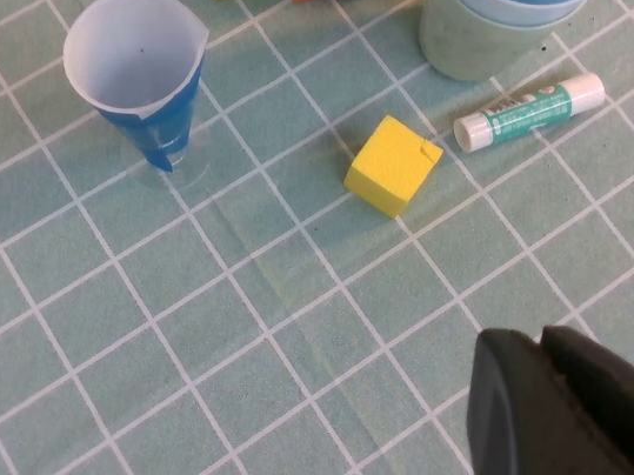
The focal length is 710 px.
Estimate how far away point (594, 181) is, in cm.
40.6
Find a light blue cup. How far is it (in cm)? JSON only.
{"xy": [135, 45], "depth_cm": 32.2}
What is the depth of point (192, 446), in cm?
36.3
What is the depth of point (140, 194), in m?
0.40
